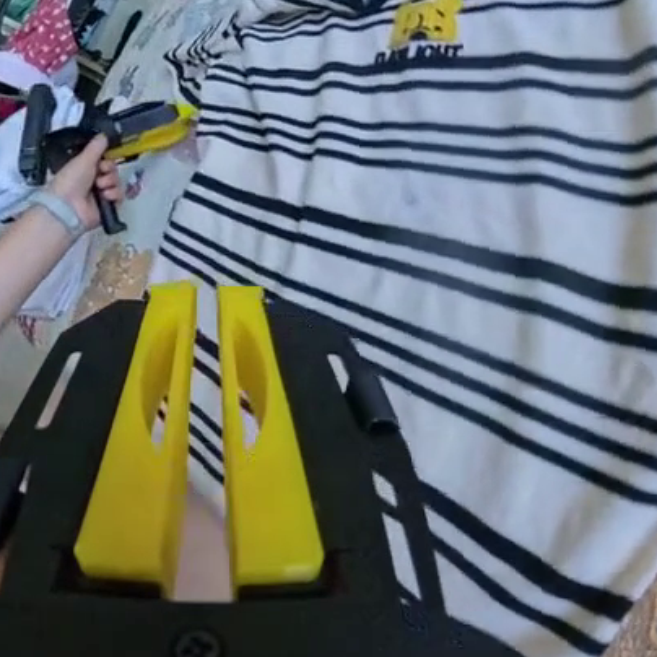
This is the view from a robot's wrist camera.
Is it the spot at (353, 516) or the spot at (482, 532) that's farther from the camera? Format: JSON
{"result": "spot at (482, 532)"}
How far back from the lens is the spot at (124, 395) (m)? Format: JSON
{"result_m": 0.079}
Which object lies further away from the lens, the spot at (446, 391) or the spot at (265, 33)? Format: JSON
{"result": "spot at (265, 33)"}
Based on this photo, what's the distance between the spot at (353, 516) and the spot at (482, 532) (m)? Format: JSON
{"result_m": 0.208}
Estimate the distance that separates the spot at (550, 412) and the spot at (124, 395). I need it in m. Format: JSON
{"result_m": 0.228}
For this image, determine the depth of the spot at (550, 412). I need it in m. Format: JSON
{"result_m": 0.239}
